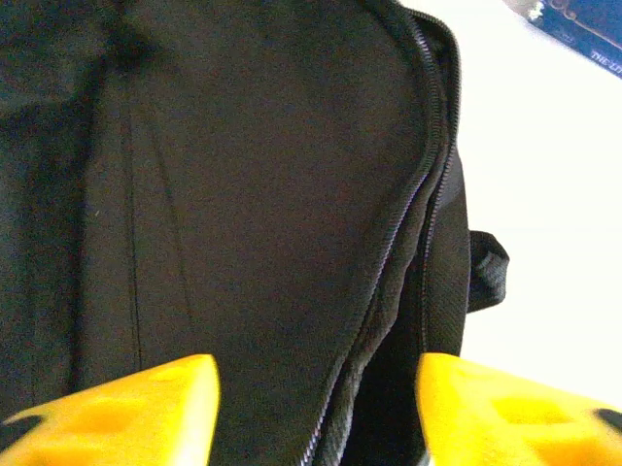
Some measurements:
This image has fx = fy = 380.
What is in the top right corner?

A blue object with printed lettering

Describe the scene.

A black fabric item with a partly open zipper, apparently a bag, fills most of the view on a white surface. Two yellow gripper fingers reach in from the bottom corners. Part of a blue printed object shows at the top right.

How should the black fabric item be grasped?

Pinch a fold of fabric near its edge

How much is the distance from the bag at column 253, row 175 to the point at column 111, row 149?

roughly 80 millimeters

